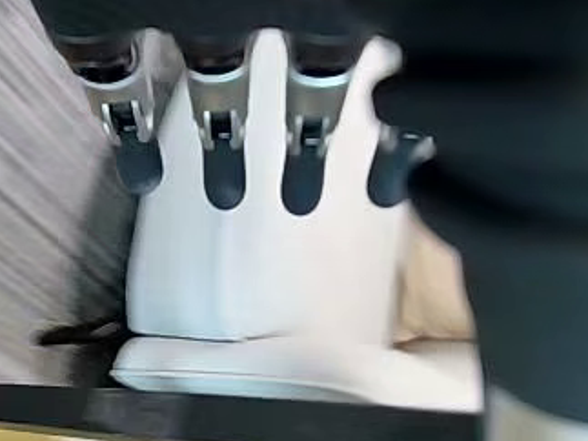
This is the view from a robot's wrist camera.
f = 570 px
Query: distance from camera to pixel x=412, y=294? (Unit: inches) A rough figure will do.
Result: about 34in
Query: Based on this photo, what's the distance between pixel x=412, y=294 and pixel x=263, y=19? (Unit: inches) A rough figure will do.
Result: about 33in
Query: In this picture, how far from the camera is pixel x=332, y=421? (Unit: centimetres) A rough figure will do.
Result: about 22cm
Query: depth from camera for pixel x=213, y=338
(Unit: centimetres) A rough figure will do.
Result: about 62cm
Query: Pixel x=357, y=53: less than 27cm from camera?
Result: yes
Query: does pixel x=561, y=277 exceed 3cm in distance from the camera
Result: yes
